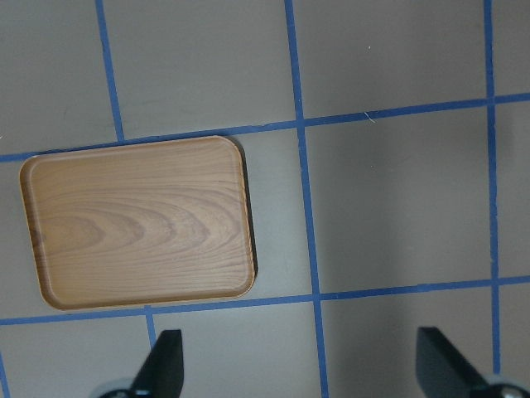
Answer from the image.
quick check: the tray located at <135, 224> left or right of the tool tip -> left
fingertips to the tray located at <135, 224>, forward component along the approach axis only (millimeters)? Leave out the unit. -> 374
